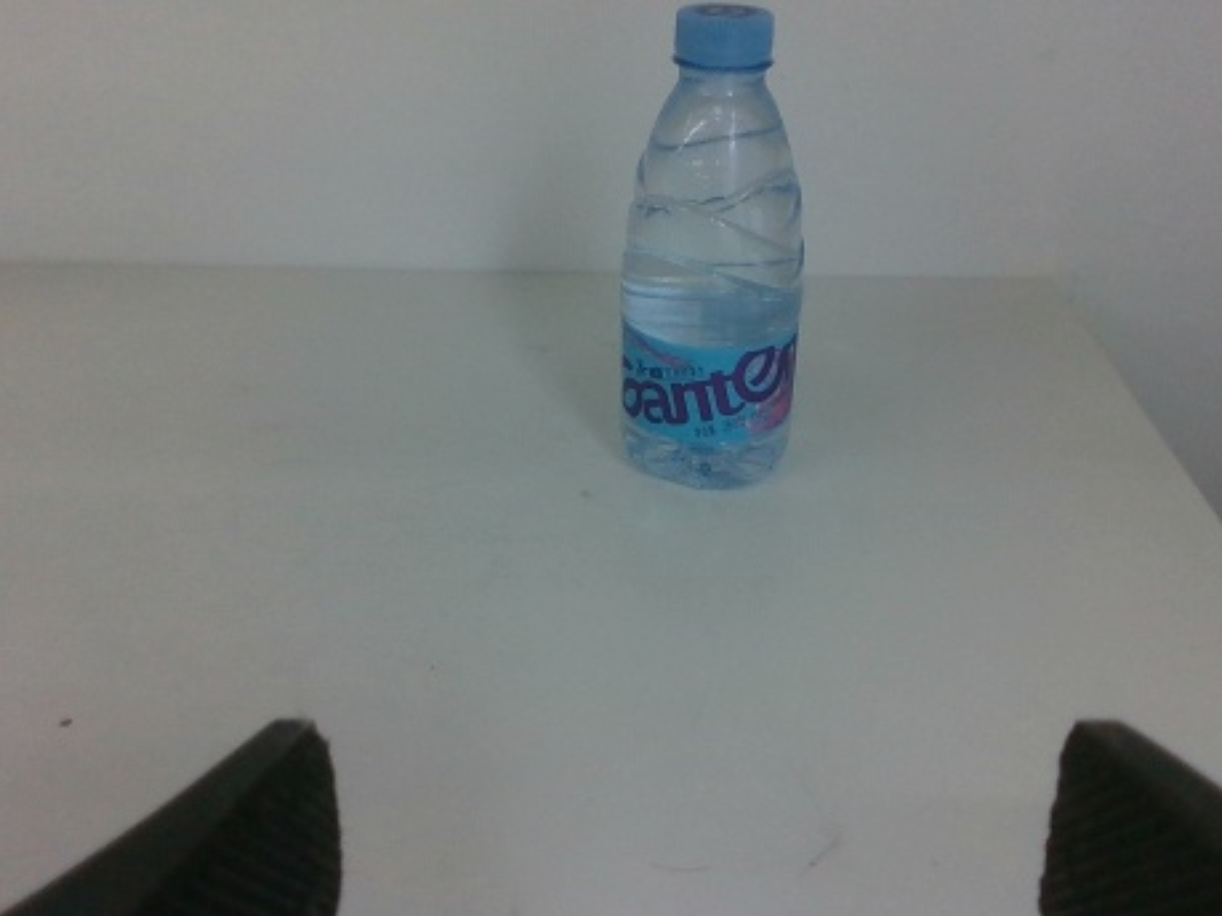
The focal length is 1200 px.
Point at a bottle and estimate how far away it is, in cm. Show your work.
Position in the image: (709, 283)
Edge pixels: (626, 241), (801, 251)
Size in pixels = √((801 − 626)² + (251 − 241)²) = 175 px
Physical size ≈ 6.2 cm
Distance = focal length × physical size / size in pixels = 1200 × 6.2 / 175 = 42.5 cm
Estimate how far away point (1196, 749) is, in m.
0.341
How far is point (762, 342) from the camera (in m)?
0.427
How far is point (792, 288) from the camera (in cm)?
42.9
